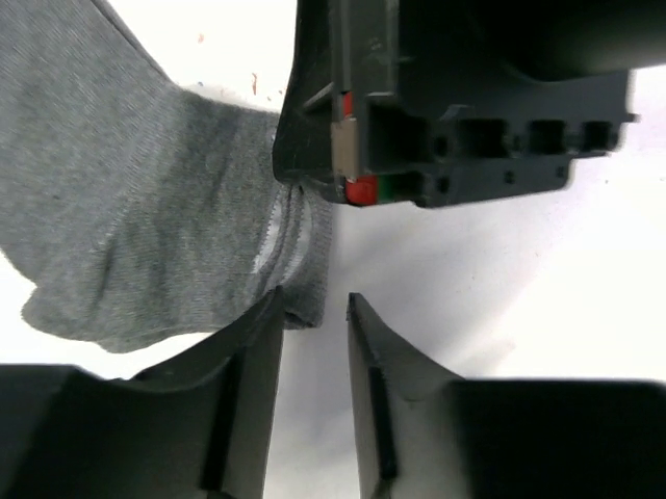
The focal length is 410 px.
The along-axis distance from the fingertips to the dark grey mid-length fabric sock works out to 27 mm.
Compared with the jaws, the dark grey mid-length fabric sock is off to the left.
